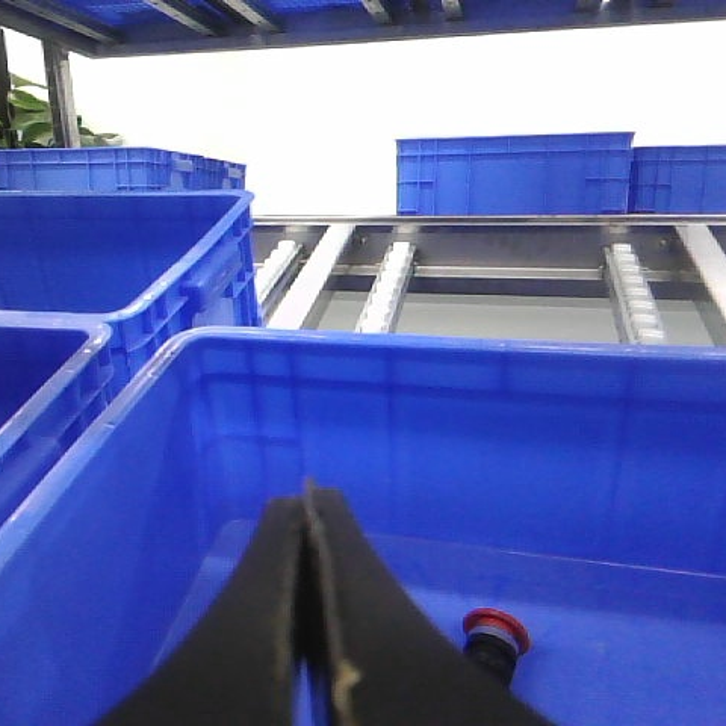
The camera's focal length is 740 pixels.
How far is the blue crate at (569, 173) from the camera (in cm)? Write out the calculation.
Actual size ≈ 42.1 cm
Edge pixels: (398, 173), (629, 173)
Size in pixels = 629 - 398 = 231 px
Distance from the camera = focal length · actual size / size in pixels = 740 · 42.1 / 231 = 134.9 cm
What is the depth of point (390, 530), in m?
0.533
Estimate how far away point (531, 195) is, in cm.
142.5
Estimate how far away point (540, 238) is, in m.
1.075
